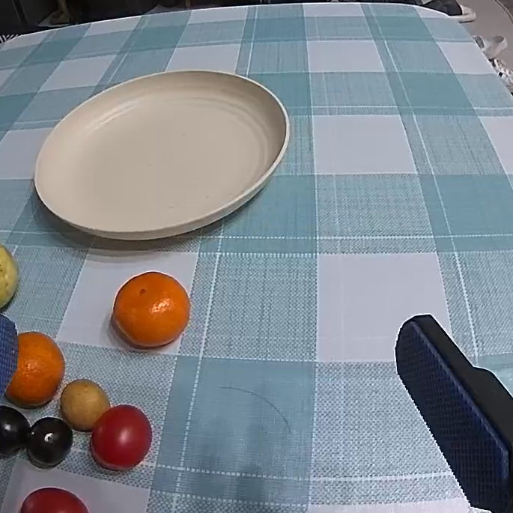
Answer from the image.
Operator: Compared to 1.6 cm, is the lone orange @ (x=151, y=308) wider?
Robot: yes
